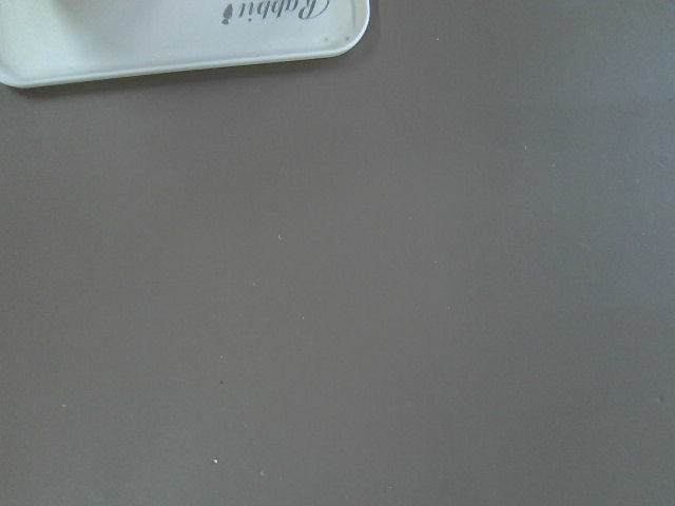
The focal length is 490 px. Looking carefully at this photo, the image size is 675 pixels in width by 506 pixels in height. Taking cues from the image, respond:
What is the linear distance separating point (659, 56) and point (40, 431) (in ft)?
1.89

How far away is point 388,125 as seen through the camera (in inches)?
15.32

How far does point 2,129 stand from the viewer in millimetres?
382

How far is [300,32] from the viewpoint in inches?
15.16

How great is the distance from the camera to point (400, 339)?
385 mm

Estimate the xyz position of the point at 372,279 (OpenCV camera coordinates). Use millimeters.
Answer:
(27, 19, 386)

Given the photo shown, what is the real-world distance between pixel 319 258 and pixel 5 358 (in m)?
0.26

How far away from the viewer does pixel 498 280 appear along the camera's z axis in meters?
0.39

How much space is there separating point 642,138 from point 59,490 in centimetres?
53.7

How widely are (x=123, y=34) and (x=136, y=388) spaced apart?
0.906 feet

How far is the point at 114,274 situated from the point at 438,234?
255mm

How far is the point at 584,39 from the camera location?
39.4cm

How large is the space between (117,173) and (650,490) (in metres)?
0.49

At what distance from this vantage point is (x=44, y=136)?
15.06 inches

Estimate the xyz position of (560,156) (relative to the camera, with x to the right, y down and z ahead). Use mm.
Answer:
(178, -79, 392)

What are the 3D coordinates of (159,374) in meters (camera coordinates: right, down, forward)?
(-0.138, 0.092, 0.381)

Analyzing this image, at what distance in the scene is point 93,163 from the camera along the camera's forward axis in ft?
1.26

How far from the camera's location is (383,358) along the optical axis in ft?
1.26
